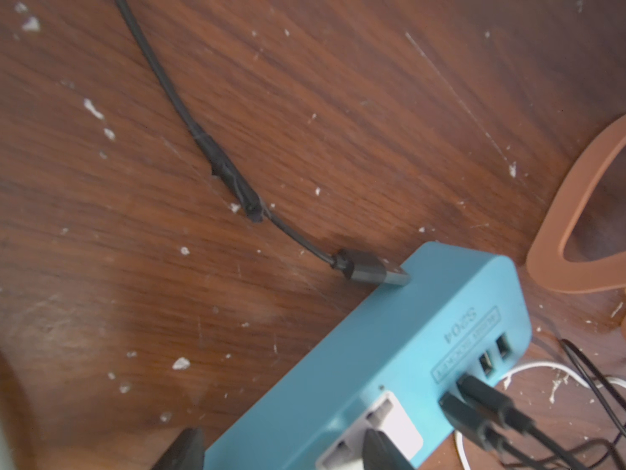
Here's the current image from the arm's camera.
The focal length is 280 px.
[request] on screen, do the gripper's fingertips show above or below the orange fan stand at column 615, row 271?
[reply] below
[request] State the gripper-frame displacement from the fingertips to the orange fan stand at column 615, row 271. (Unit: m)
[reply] right: 0.145, up: 0.030, forward: 0.045
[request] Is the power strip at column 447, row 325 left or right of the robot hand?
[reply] right
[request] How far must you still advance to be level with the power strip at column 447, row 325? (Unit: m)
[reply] 0.018
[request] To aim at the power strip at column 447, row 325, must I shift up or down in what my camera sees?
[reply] up
